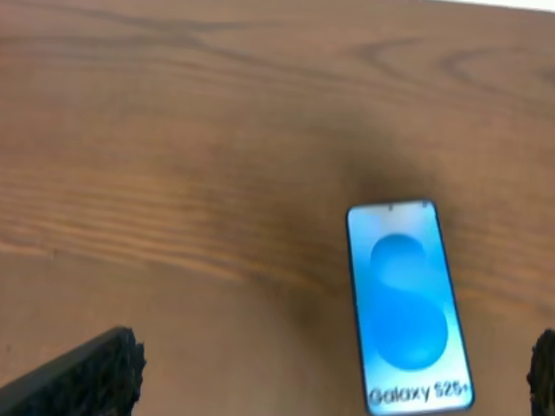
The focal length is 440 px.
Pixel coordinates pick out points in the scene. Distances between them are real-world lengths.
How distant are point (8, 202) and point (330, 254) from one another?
10.81 inches

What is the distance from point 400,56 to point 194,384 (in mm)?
352

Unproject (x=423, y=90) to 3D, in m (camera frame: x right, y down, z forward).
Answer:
(0.142, -0.115, 0.407)

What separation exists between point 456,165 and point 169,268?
0.840ft

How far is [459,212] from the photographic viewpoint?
1.140 ft

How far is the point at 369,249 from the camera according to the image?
33.4cm

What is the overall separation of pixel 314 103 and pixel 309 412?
26.7cm

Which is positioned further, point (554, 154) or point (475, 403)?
point (554, 154)

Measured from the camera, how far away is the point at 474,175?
360 millimetres

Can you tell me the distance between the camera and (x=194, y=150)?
0.404 meters

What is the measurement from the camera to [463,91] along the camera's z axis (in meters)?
0.403

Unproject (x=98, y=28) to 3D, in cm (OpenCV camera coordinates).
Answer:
(-18.8, -19.1, 48.7)

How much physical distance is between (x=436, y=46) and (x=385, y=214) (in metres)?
0.210

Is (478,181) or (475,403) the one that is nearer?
(475,403)

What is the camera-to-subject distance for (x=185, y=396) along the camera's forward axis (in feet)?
1.018

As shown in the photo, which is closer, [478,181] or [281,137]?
[478,181]

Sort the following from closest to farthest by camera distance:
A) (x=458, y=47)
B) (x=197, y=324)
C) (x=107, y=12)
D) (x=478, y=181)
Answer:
(x=197, y=324) < (x=478, y=181) < (x=458, y=47) < (x=107, y=12)

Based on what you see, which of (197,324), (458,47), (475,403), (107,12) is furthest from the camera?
(107,12)

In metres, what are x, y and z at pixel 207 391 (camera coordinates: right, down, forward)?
(-0.047, 0.126, 0.310)

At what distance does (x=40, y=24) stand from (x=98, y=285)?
31.5 cm

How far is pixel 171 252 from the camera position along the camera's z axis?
36.1 centimetres

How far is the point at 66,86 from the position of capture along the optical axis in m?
0.454

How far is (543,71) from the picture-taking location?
0.404 meters
